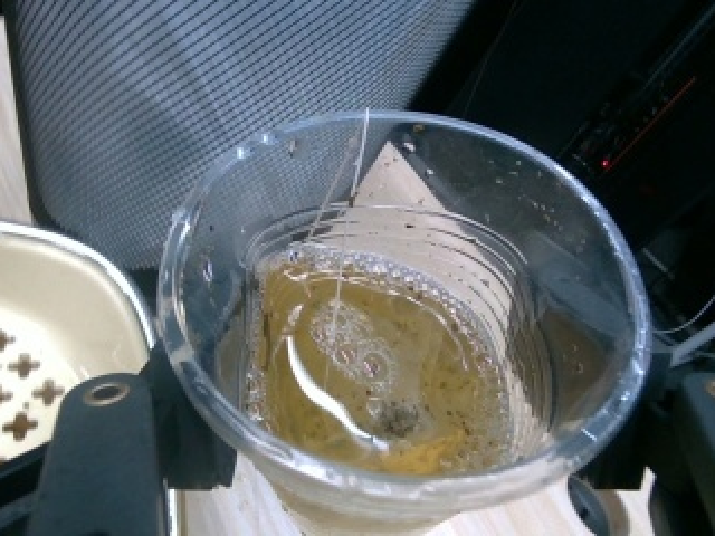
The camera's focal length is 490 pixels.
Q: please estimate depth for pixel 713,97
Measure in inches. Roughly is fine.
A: Roughly 63 inches from the viewpoint.
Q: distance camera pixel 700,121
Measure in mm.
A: 1593 millimeters, roughly.
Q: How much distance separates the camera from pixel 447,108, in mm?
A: 1619 millimeters from the camera.
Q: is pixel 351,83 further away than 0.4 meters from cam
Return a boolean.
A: False
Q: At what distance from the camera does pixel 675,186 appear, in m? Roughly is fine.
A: Maybe 1.53 meters.
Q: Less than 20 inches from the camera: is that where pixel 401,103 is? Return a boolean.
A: True
